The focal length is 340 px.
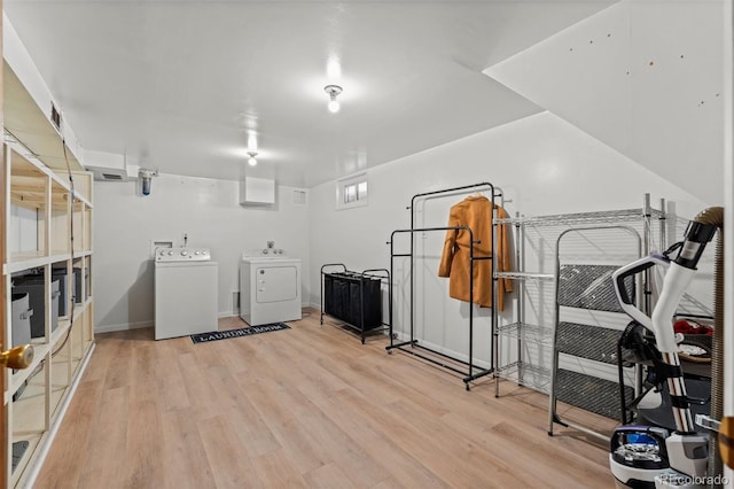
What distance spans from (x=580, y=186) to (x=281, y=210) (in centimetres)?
440

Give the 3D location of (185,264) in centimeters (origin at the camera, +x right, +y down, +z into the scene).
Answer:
(-220, 24, 409)

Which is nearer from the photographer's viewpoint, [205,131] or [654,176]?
[654,176]

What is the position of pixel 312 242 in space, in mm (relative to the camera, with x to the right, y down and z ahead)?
(-941, -30, 5828)

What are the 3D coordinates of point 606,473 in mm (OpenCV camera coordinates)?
(1166, 1116, 1646)

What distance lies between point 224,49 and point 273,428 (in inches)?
85.7

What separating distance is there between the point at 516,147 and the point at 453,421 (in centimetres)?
211

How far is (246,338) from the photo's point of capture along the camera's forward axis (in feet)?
13.1

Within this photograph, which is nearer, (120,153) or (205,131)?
(205,131)

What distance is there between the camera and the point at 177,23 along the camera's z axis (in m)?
1.57

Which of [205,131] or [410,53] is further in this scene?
[205,131]

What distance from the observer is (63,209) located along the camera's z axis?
120 inches

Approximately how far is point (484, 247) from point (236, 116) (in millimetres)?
2285

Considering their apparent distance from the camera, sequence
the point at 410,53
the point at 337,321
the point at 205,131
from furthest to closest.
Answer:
the point at 337,321 → the point at 205,131 → the point at 410,53

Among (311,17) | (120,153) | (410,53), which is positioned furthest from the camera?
(120,153)

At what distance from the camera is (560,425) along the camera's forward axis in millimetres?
2102

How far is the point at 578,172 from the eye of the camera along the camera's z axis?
2354mm

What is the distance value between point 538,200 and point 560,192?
170 millimetres

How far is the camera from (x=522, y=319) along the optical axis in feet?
8.85

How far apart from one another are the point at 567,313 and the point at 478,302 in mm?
642

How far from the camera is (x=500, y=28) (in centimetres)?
160

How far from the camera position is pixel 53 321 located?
7.15 ft

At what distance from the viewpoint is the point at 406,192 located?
151 inches
